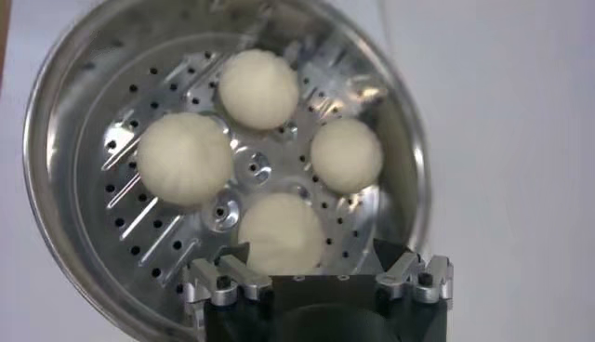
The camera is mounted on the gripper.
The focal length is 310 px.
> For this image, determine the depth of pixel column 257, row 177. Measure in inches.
11.5
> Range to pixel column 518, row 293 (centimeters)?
38.9
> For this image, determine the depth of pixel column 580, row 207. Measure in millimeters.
342
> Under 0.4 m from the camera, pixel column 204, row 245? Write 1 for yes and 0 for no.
1
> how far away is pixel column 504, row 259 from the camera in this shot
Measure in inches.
16.0
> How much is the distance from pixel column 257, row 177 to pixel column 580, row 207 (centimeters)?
35.8
